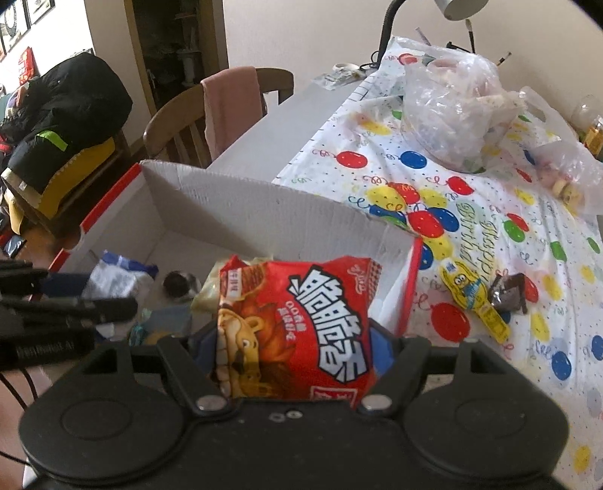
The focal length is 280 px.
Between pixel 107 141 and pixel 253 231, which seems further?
pixel 107 141

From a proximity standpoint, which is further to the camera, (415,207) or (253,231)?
(415,207)

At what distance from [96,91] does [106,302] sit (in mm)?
1678

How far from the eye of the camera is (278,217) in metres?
0.24

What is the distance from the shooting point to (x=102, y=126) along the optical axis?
1.20 m

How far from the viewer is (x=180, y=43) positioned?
2171 mm

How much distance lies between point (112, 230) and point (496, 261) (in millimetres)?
458

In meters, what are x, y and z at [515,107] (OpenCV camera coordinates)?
(0.355, -0.241, 0.299)

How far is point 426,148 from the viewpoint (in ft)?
1.35

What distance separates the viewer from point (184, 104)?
0.53 metres

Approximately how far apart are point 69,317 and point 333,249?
0.688ft

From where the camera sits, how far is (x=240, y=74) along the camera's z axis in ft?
1.90

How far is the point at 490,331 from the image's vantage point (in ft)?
0.82

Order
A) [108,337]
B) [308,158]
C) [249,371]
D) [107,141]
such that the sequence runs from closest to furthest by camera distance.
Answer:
[249,371]
[108,337]
[308,158]
[107,141]

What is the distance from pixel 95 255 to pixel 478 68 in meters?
0.58

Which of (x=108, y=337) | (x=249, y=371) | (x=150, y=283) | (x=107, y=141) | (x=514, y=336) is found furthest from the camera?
(x=107, y=141)

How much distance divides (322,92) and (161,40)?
2.85 metres

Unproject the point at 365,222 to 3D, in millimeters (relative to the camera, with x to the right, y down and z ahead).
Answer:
(52, -26, 207)

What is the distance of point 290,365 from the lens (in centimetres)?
11.4

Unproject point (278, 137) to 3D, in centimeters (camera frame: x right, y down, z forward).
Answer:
(-3.1, -20.4, 45.2)

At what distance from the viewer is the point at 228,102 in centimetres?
61.0

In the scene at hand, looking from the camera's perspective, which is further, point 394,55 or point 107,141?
point 107,141

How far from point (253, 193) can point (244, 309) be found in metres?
0.13
